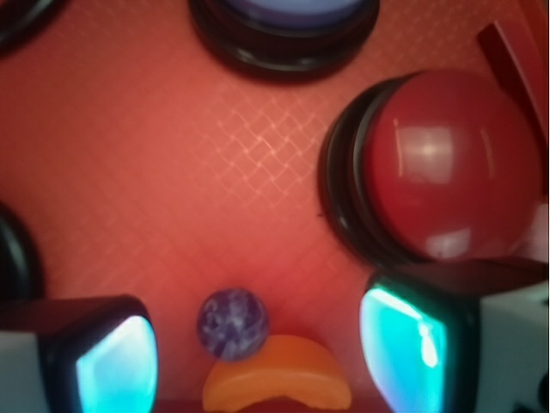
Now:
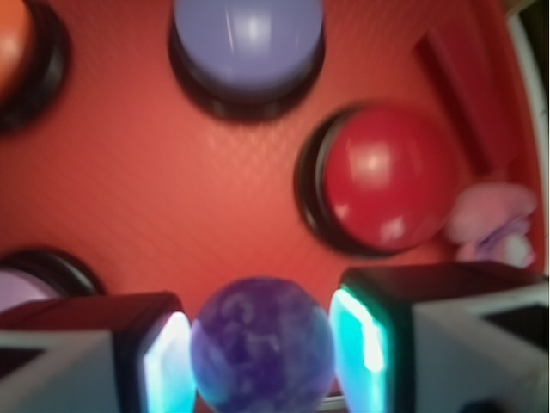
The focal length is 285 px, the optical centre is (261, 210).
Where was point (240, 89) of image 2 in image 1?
[269, 25]
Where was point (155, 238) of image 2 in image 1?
[126, 211]
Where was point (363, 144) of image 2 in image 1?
[425, 116]
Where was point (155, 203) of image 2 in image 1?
[134, 165]
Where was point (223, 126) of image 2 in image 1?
[238, 82]
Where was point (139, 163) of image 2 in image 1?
[124, 112]
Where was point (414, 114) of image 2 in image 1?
[490, 92]
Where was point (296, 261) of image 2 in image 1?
[309, 271]
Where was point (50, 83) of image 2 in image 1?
[40, 4]
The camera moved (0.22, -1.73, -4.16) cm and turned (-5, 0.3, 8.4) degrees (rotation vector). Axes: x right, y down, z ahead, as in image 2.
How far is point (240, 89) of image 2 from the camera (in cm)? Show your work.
In image 1: (269, 25)
Lens distortion: too large to triangulate
Depth by eye ~ 13.6 cm
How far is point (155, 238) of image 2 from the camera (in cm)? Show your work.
In image 1: (126, 211)
Lens distortion: small
Without the rotation = (126, 211) rotated by (5, -0.3, -8.4) degrees = (124, 206)
Shift in y = 206 - 238 = -32 px
Pixels from centre = 206 - 210 = -4 px
Depth = (focal length * move down - pixels from centre * move ahead) / shift = (285 * (-1.73) - (-4) * (-4.16)) / (-32) = (-493.05 - 16.64) / (-32) = -509.69 / (-32) = 15.9 cm
